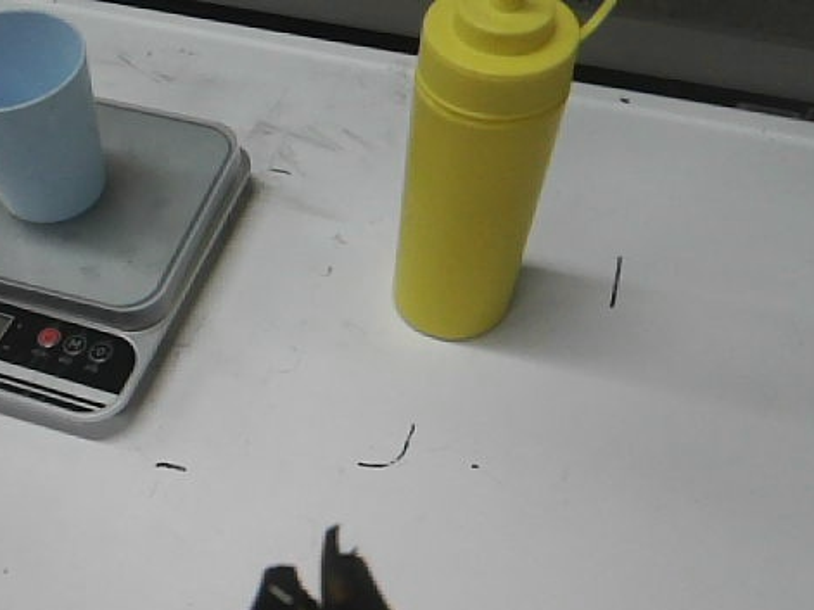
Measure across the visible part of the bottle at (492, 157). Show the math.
True size ≈ 6.1 cm
Opposite edges: (410, 129), (544, 176)
Apparent size = √((544 - 410)² + (176 - 129)²) = 142 px
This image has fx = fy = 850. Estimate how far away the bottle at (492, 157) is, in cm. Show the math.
Depth = focal length · true size / apparent size = 850 · 6.1 / 142 = 36.5 cm
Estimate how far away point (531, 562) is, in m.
0.39
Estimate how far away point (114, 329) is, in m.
0.44
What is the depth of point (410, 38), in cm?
59.2
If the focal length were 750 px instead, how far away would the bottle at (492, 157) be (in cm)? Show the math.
Depth = focal length · true size / apparent size = 750 · 6.1 / 142 = 32.2 cm
